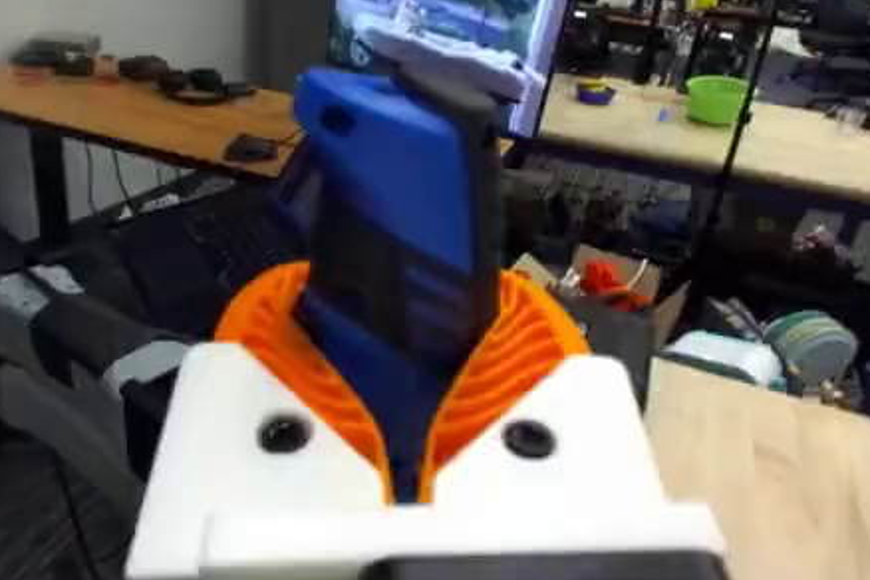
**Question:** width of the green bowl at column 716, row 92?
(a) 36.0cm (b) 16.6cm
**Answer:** b

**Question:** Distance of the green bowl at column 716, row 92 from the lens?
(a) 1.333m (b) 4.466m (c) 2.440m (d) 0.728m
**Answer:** c

